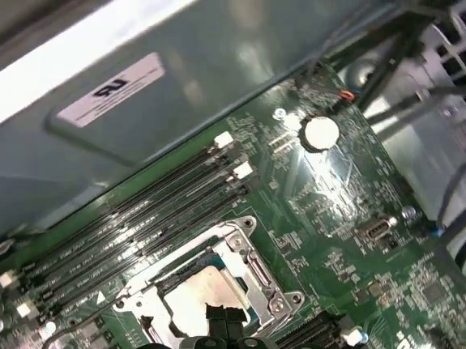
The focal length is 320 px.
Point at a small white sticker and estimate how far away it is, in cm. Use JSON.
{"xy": [140, 74], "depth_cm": 9.0}
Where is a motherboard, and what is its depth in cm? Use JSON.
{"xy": [281, 216], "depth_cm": 20.1}
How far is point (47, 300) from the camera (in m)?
0.194
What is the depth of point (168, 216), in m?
0.199
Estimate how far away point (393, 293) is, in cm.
20.1
